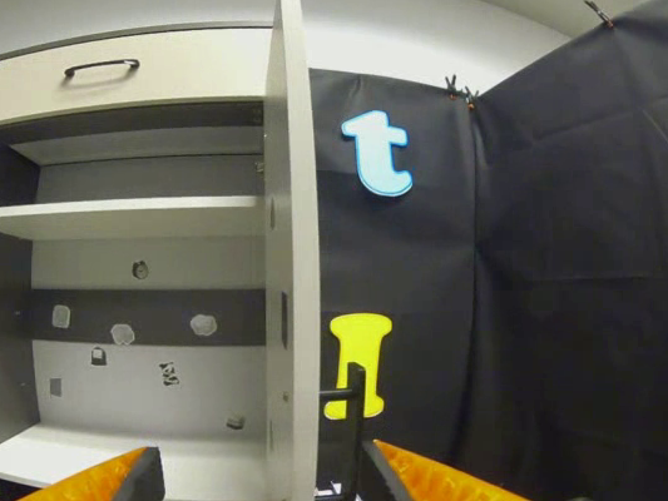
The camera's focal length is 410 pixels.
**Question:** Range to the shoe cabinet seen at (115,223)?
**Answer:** 475 millimeters.

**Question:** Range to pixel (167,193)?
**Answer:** 649 millimeters.

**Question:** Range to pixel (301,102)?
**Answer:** 212 millimeters.

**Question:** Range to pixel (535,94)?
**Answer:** 844 millimeters.

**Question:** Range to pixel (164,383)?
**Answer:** 617 millimeters.

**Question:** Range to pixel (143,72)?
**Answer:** 420 millimeters.

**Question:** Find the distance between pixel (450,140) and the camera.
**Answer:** 1045 millimeters.

